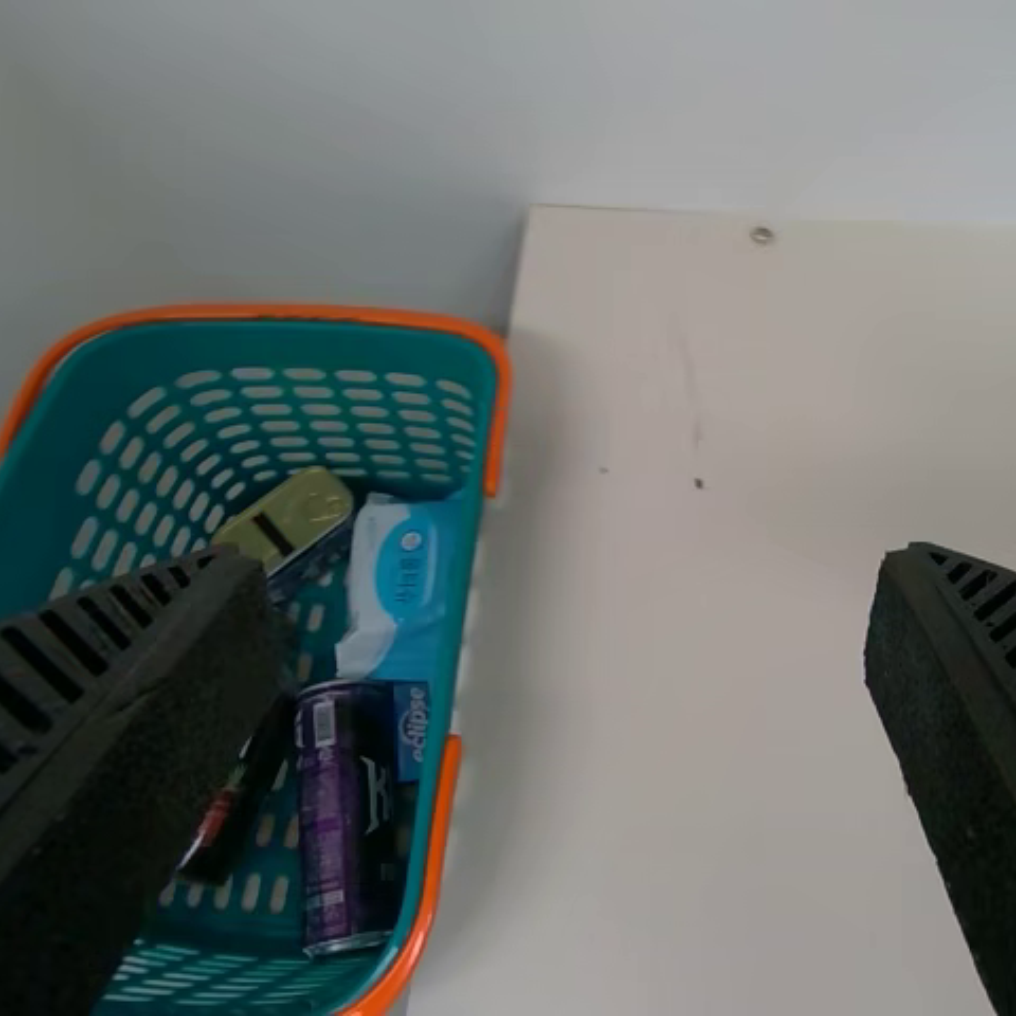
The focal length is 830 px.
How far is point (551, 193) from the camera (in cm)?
59.6
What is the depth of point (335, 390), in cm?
55.5
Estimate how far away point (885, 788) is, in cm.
41.7
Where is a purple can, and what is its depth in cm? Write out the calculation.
Pixel: (346, 718)
Edge pixels: (344, 682), (353, 948)
Size in pixels = √((353 − 344)² + (948 − 682)²) = 266 px
Real size ≈ 15.3 cm
Distance from the camera = focal length × real size / size in pixels = 830 × 15.3 / 266 = 47.7 cm
